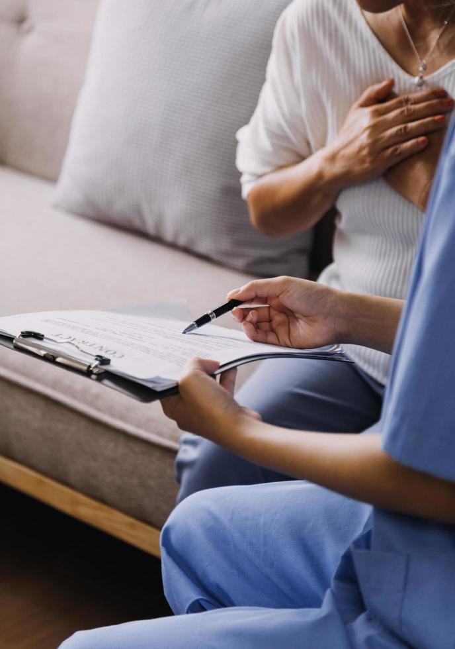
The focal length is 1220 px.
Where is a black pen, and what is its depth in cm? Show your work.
Position in the image: (212, 315)
Edges: (182, 332), (241, 300)
Size in the image = √((241 - 182)² + (332 - 300)²) = 67 px
Actual size ≈ 8.3 cm
Distance from the camera = focal length · actual size / size in the image = 1220 · 8.3 / 67 = 151.1 cm
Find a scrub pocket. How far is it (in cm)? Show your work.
Position in the image: (382, 584)
Edges: (373, 549), (397, 634)
Size in the image = √((397 - 373)² + (634 - 549)²) = 88 px
Actual size ≈ 8.8 cm
Distance from the camera = focal length · actual size / size in the image = 1220 · 8.8 / 88 = 122.0 cm
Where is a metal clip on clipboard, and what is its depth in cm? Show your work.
Position in the image: (59, 355)
Edges: (14, 338), (104, 370)
Size in the image = √((104 - 14)² + (370 - 338)²) = 96 px
Actual size ≈ 10.3 cm
Distance from the camera = focal length · actual size / size in the image = 1220 · 10.3 / 96 = 130.9 cm
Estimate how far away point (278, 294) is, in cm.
153.0
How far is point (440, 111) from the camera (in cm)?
180.3
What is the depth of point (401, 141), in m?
1.837
